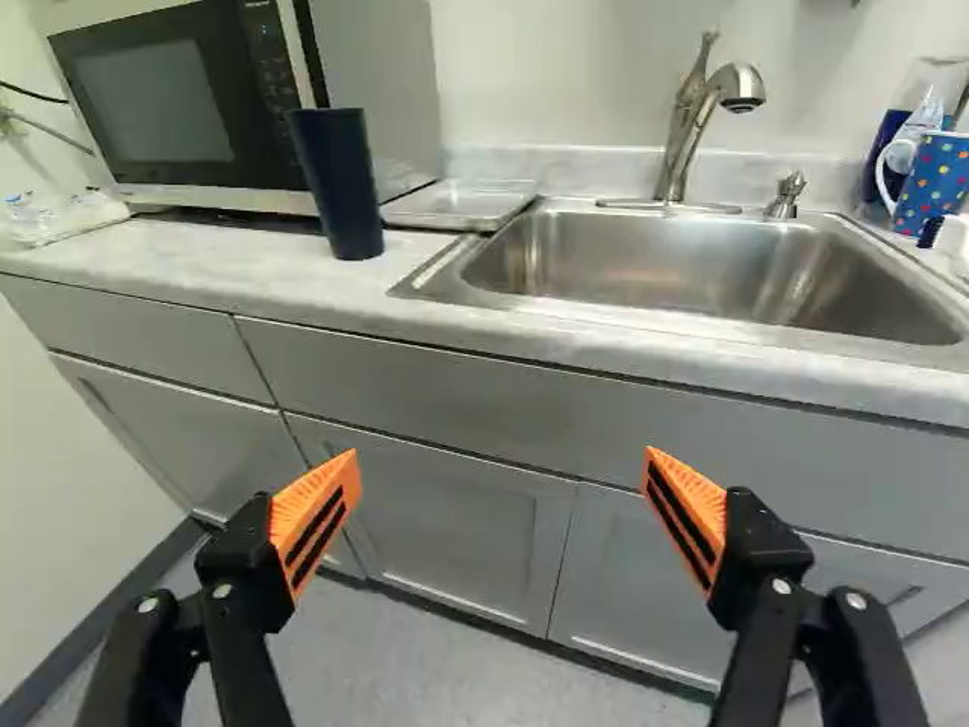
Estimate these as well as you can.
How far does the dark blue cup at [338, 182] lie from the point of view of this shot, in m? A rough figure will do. 0.43 meters.
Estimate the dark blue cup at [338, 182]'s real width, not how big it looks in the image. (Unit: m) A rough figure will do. 0.08 meters.
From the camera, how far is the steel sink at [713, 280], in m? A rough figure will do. 0.69 meters.
